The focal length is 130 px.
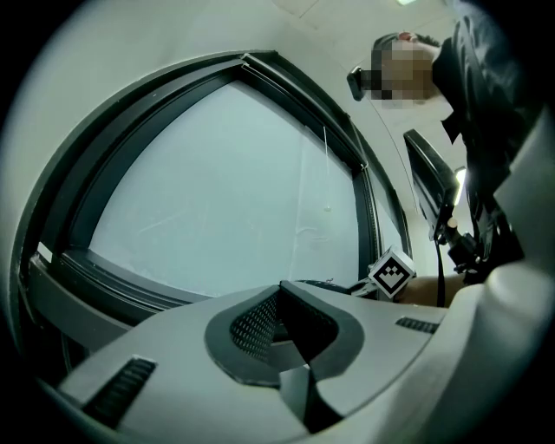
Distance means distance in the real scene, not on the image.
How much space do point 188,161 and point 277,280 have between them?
318 millimetres

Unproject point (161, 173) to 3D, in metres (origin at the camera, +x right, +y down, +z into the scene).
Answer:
(-0.219, -0.091, 0.190)

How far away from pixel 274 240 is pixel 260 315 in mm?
225

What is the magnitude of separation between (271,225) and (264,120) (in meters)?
0.38

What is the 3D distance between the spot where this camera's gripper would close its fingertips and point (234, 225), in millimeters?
180

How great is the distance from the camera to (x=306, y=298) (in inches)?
3.06

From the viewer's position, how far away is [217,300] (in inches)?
2.93

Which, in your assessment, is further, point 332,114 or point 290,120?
point 332,114

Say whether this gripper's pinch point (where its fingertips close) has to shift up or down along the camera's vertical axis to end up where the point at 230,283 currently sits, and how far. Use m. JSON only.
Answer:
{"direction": "down", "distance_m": 0.061}

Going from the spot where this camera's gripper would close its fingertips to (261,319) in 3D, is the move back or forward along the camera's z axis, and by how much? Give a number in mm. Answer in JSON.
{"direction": "back", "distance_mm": 34}

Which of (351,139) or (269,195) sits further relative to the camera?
(351,139)

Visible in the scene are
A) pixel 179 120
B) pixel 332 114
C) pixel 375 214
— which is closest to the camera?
pixel 179 120

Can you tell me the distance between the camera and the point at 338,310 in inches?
2.44

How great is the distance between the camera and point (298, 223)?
361mm

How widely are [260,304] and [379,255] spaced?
1.925 ft

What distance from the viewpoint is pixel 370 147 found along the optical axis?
4.275 ft

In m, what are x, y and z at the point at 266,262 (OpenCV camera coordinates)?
(-0.026, 0.089, 0.275)

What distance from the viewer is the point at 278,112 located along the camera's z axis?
46.6 cm

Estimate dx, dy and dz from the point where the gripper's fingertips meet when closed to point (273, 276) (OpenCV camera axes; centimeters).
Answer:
(-1.9, 6.8, 16.5)

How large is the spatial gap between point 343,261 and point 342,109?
1.52 m

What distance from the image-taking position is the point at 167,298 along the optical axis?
150 mm

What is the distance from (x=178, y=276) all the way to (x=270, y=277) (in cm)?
17.7

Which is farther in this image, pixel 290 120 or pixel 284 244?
pixel 290 120

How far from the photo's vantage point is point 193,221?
0.690 feet

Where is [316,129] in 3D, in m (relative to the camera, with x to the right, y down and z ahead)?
(0.186, -0.456, 0.560)

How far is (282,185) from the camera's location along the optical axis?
361 millimetres

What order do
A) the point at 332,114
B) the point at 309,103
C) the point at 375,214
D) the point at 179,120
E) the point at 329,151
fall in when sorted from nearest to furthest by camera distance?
the point at 179,120 → the point at 309,103 → the point at 375,214 → the point at 329,151 → the point at 332,114
